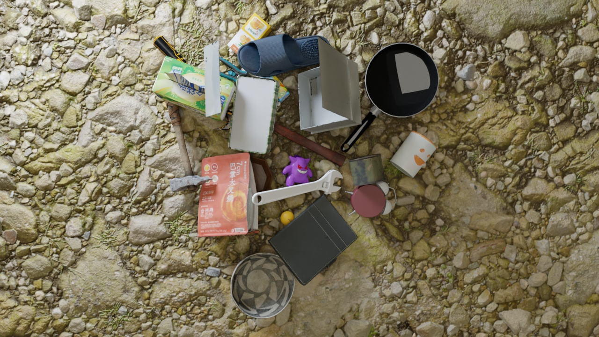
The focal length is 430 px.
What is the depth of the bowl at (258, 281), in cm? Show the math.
Edge pixels: (262, 252), (262, 318)
Actual size ≈ 18.4 cm
Size in the image = 318 - 252 = 66 px
Depth = focal length * actual size / size in the image = 430 * 18.4 / 66 = 119.9 cm
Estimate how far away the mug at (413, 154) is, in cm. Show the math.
Edge pixels: (426, 137), (400, 171)
Actual size ≈ 11.8 cm
Size in the image = sqrt((426 - 400)^2 + (171 - 137)^2) = 43 px
Depth = focal length * actual size / size in the image = 430 * 11.8 / 43 = 118.0 cm
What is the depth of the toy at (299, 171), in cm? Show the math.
Edge pixels: (282, 172), (312, 172)
Actual size ≈ 8.5 cm
Size in the image = 312 - 282 = 30 px
Depth = focal length * actual size / size in the image = 430 * 8.5 / 30 = 121.8 cm
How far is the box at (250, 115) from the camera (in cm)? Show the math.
Edge pixels: (258, 77), (249, 152)
Actual size ≈ 20.4 cm
Size in the image = sqrt((258 - 249)^2 + (152 - 77)^2) = 76 px
Depth = focal length * actual size / size in the image = 430 * 20.4 / 76 = 115.4 cm
